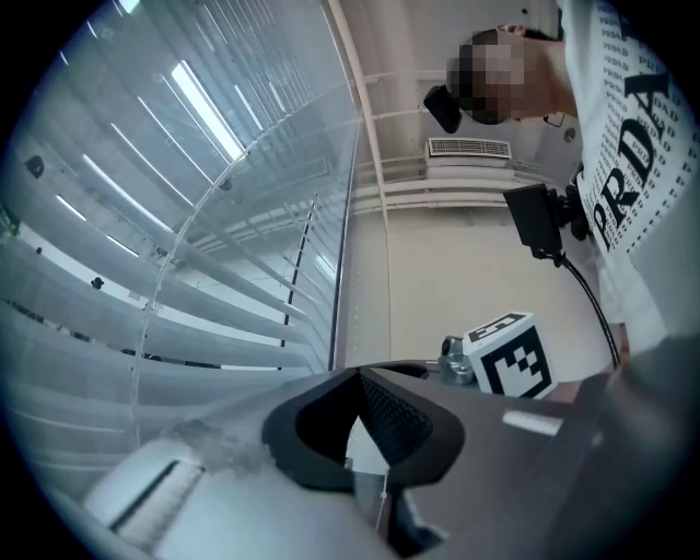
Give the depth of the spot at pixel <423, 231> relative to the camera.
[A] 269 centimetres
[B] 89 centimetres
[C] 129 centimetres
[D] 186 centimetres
[D]
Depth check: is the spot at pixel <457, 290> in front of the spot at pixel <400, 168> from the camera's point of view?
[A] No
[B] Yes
[B]
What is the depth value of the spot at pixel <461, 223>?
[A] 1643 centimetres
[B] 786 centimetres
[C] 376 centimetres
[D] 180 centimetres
[D]
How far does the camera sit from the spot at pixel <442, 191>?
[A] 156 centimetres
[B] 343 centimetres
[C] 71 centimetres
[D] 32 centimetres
[A]
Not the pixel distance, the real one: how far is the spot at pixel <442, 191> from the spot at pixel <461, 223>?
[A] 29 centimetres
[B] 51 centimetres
[B]
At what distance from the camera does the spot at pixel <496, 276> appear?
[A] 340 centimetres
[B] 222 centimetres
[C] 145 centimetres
[C]
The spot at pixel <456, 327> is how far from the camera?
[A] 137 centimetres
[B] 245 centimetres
[A]
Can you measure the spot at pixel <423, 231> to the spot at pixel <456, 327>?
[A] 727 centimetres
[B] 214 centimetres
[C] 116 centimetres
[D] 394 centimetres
[C]
